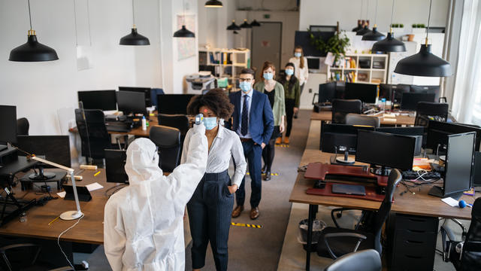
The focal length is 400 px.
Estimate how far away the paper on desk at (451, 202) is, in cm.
378.3
